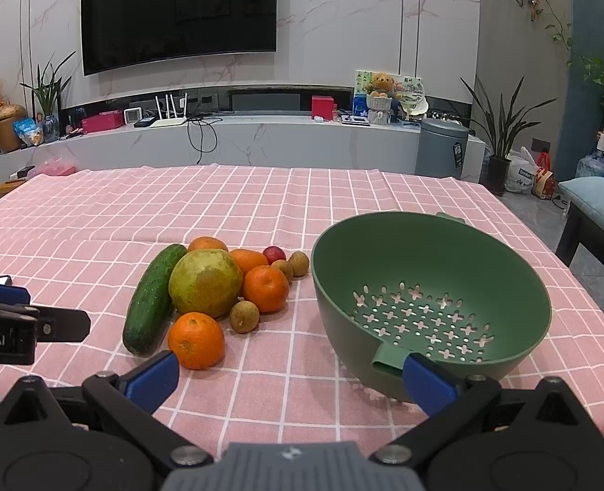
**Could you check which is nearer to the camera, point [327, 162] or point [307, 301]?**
Point [307, 301]

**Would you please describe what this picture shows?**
A robot gripper is near a green colander on a table with a pink checked cloth, beside a group of fruit and a long green vegetable, with a living room in the background.

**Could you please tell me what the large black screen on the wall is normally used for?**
Watching programmes or videos

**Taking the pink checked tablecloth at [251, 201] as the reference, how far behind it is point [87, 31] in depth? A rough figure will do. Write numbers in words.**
Ninety-six centimetres

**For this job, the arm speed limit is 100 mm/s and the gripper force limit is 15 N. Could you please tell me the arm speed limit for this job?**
The arm speed limit is 100 mm/s.

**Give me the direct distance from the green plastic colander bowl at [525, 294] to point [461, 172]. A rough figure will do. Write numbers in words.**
One hundred forty-nine centimetres

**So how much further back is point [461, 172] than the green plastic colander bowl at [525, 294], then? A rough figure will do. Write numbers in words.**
One hundred thirty centimetres

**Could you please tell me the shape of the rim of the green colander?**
The rim of the green colander is round.

